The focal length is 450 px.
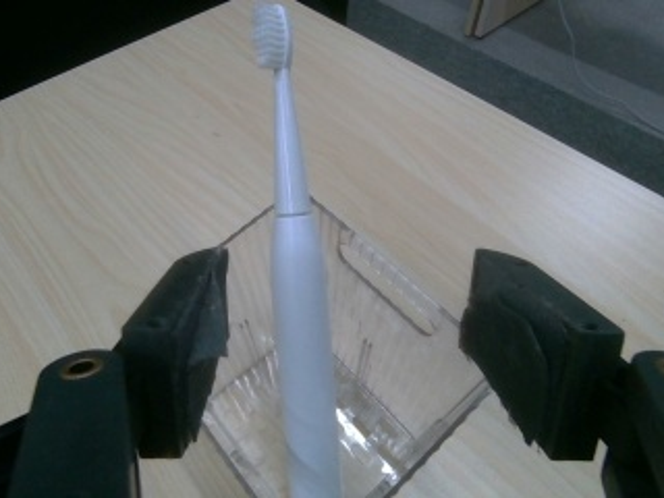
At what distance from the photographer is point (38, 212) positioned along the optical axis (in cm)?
33.3

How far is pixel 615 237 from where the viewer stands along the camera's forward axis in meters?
0.34

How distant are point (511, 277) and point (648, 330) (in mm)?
267

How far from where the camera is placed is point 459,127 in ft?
1.31

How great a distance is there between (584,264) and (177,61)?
409 millimetres

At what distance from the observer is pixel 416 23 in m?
1.69

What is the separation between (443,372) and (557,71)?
1.65m

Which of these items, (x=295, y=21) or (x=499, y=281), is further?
(x=295, y=21)

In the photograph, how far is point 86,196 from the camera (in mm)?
344

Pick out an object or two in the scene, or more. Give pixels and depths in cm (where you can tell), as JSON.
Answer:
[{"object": "clear square plastic box", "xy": [376, 322]}, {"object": "white electric toothbrush", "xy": [295, 312], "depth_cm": 18.4}]

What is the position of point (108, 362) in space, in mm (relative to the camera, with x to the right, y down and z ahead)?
(-32, 16, 63)

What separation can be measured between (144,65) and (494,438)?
1.471 ft

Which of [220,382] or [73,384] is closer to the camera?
[73,384]

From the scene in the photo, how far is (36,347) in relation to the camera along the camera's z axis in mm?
270

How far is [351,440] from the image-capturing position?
9.68 inches

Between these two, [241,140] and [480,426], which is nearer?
[480,426]

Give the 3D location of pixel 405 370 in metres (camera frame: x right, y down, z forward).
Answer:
(0.034, 0.057, 0.212)

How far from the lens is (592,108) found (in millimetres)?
1436
